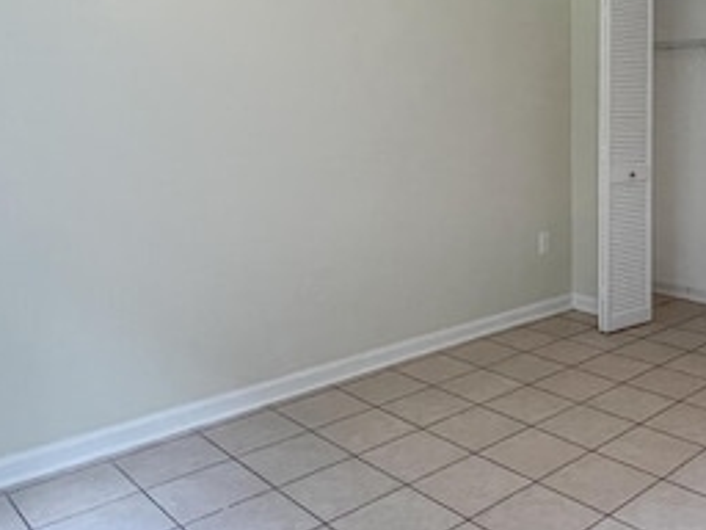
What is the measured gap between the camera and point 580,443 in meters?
2.92

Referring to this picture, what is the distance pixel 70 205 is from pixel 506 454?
183 centimetres

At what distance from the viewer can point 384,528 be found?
2558mm

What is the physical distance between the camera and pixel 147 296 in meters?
3.26

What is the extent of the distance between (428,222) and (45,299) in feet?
5.58

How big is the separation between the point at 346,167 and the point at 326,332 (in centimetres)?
77

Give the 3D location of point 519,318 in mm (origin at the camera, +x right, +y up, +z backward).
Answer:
(1000, -313, -4436)

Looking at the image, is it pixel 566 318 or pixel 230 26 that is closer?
pixel 230 26

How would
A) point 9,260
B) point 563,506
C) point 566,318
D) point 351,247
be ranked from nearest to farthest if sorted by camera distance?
point 563,506 < point 9,260 < point 351,247 < point 566,318

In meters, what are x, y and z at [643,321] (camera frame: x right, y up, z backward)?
(1.73, -0.35, -4.31)

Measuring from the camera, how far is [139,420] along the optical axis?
334cm

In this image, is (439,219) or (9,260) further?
(439,219)

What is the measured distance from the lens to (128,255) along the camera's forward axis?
10.5 feet

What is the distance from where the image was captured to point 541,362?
149 inches

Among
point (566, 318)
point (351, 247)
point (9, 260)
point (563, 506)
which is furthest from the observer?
point (566, 318)

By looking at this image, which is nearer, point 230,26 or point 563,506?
point 563,506

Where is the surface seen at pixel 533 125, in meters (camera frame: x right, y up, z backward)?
(1.07, 0.82, -4.26)

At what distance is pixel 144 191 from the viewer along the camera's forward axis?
3.18 meters

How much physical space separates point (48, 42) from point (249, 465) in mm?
1672

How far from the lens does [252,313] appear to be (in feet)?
11.5

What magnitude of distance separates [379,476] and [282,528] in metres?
0.38

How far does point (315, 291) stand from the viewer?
3.67m

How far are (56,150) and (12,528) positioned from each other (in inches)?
47.3
